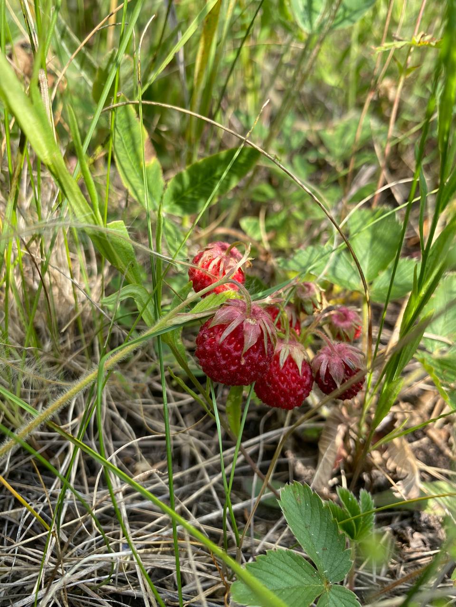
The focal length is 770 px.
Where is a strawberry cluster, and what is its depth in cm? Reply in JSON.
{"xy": [275, 337], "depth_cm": 14.1}
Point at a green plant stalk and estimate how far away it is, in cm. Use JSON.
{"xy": [158, 344], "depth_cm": 13.9}
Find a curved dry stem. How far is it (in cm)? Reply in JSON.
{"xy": [296, 181], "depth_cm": 15.4}
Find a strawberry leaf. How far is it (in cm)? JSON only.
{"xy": [316, 531], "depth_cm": 13.7}
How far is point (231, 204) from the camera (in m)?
0.223
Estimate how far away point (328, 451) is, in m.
0.169
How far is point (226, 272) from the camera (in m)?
0.147
